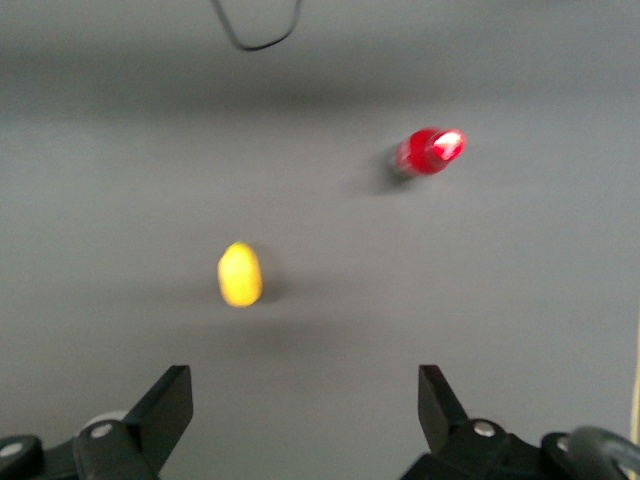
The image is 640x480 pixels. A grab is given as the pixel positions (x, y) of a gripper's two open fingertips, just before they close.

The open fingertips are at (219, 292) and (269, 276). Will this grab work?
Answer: Yes

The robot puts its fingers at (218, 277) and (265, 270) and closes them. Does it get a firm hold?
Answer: Yes

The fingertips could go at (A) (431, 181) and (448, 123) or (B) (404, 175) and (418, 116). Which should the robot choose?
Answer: A

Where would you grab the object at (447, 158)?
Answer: [[423, 126], [439, 179]]

